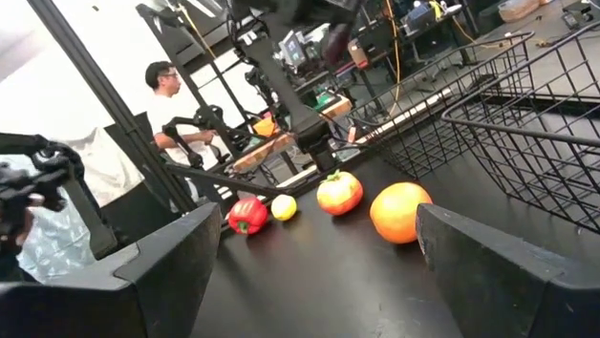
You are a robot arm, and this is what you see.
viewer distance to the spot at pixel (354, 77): 426.2 centimetres
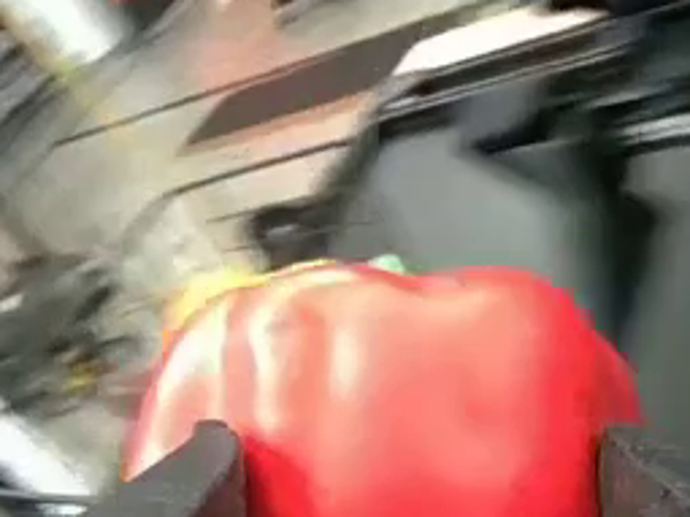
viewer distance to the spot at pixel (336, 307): 11.0 centimetres
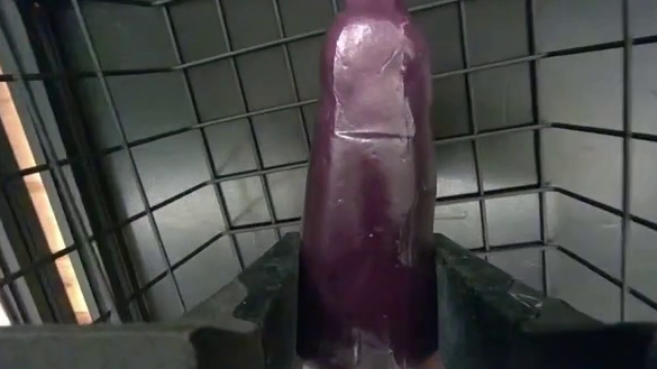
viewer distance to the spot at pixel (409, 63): 9.0 centimetres
